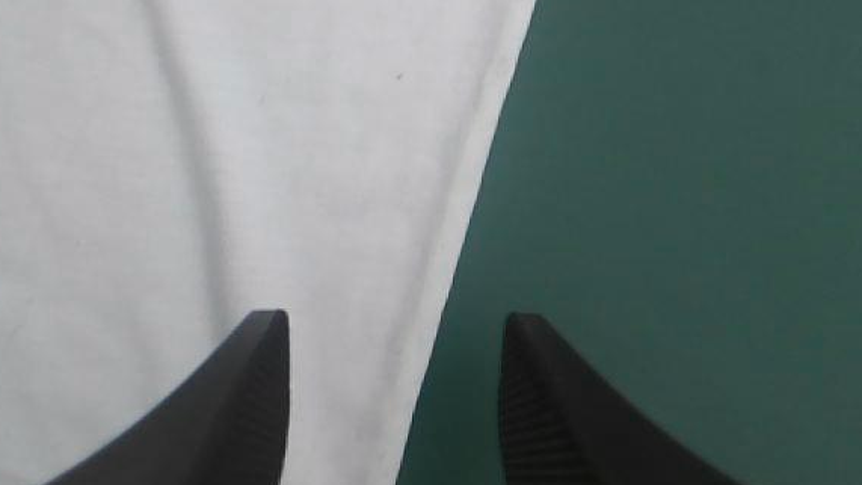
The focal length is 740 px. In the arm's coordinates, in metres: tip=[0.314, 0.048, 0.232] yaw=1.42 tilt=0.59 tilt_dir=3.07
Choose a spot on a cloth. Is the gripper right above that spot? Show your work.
Cloth: at (209, 71)
Going straight down, the gripper lands at: (409, 352)
Gap right in the picture ≈ -0.079 m
Gap up in the picture ≈ 0.104 m
Picture right, in the arm's axes = (cos(yaw), sin(yaw)) = (cos(1.42), sin(1.42)) = (0.150, 0.989)
Picture up, in the arm's axes = (-sin(yaw), cos(yaw)) = (-0.989, 0.150)
Move = gap right · picture right + gap up · picture up = -0.079 · (0.150, 0.989) + 0.104 · (-0.989, 0.150) = (-0.115, -0.063) m
Target = tip + move = (0.314, 0.048) + (-0.115, -0.063) = (0.199, -0.015) m
Distance to move = √((-0.115)² + (-0.063)²) = 0.131 m
Lined up (within 0.02 m)? 0.131 ≥ 0.02, so no
